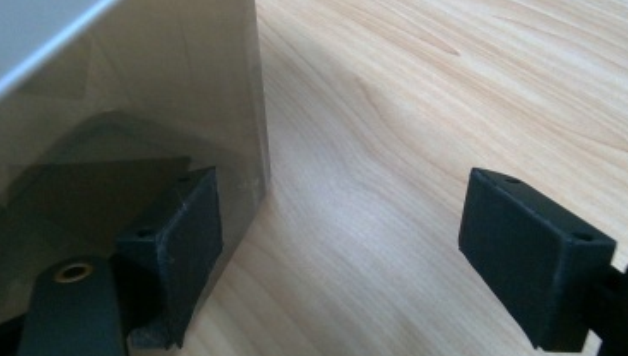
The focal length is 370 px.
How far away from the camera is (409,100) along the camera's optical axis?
0.655 ft

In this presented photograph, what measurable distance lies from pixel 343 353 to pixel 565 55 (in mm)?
203

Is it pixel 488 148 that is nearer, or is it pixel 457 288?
pixel 457 288

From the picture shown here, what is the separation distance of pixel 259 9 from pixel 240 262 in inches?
7.25

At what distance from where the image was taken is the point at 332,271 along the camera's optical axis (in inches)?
5.87

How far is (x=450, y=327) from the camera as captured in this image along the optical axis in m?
0.135

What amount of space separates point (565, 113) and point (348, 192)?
0.389ft

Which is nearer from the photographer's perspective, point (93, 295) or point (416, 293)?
point (93, 295)

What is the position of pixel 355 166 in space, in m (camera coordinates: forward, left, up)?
(0.177, -0.019, 0.005)

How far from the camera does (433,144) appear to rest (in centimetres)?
18.2

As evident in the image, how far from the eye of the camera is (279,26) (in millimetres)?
243

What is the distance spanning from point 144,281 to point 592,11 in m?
0.291

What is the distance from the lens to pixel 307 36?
0.772 ft

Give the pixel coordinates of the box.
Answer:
(105, 125)

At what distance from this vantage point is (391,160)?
0.178m

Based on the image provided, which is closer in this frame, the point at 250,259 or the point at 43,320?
the point at 43,320

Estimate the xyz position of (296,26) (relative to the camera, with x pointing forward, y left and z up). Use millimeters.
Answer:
(242, 11, 99)

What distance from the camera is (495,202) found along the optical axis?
0.294 ft
